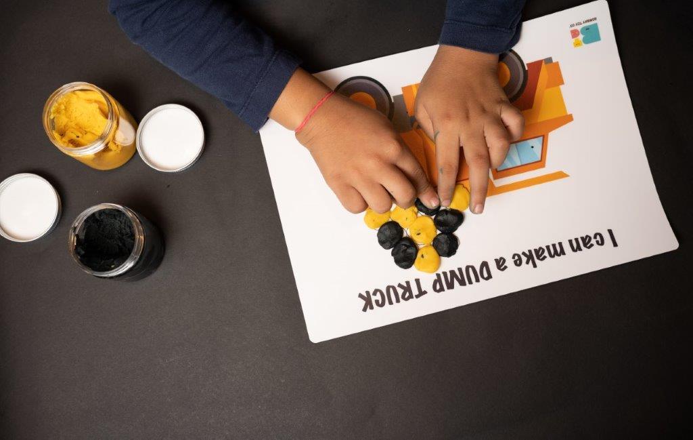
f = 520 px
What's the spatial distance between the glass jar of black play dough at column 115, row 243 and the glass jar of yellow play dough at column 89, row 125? 8.9 centimeters
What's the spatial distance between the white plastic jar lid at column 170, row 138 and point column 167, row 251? 8.8 centimeters
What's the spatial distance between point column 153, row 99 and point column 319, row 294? 20.3 centimeters
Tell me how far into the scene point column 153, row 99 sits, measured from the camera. 41.5 centimeters
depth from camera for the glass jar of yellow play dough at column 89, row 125 38.2 centimeters
